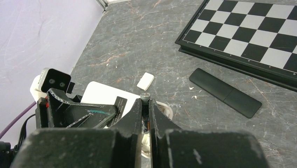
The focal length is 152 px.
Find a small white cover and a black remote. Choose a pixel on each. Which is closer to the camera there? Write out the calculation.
Small white cover: at (145, 81), depth ≈ 43.0 cm
Black remote: at (223, 92), depth ≈ 31.7 cm
Compare the depths: 31.7 < 43.0
Closer to the camera: black remote
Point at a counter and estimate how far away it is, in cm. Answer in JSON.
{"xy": [147, 35], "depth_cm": 51.2}
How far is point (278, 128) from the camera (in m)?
0.264
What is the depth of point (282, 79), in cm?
27.1
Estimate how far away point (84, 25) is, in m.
0.723
